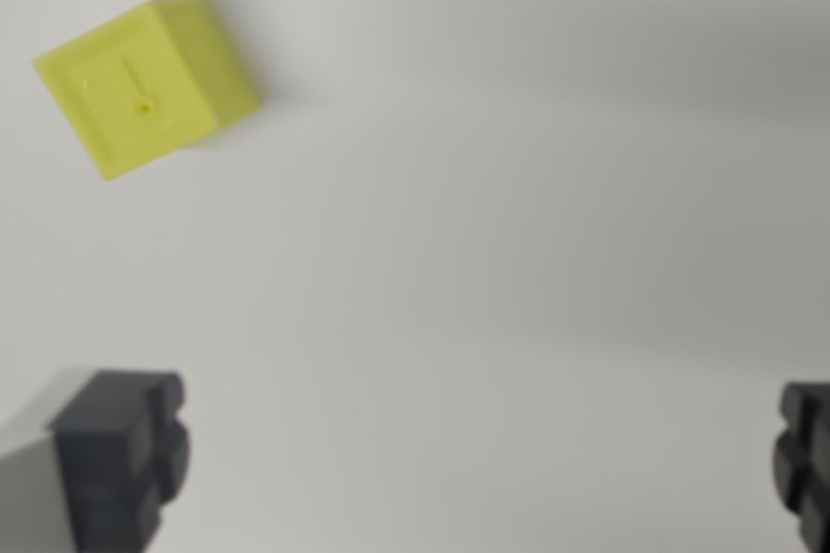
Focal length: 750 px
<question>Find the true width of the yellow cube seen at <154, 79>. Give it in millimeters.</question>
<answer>72 millimeters</answer>
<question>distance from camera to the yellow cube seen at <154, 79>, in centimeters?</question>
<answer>29.6 centimeters</answer>
